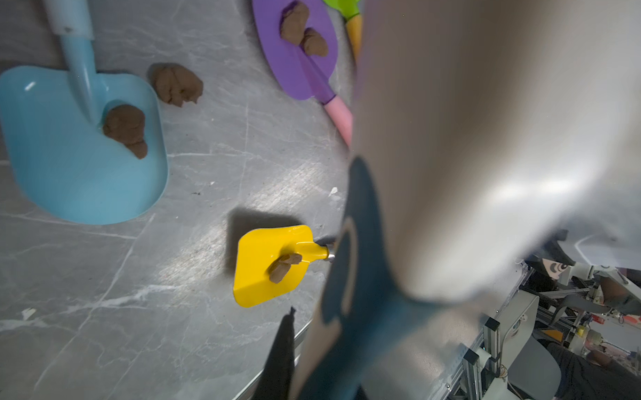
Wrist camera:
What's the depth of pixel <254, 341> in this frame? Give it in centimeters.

25.2 centimeters or so.

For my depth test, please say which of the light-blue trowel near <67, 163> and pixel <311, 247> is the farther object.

Pixel <311, 247> is further.

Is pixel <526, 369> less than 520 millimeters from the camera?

no

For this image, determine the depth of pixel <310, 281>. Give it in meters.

I'd estimate 0.276 meters.

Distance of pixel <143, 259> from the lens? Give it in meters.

0.173 meters.

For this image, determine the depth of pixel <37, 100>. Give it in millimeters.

Roughly 120 millimeters from the viewpoint.

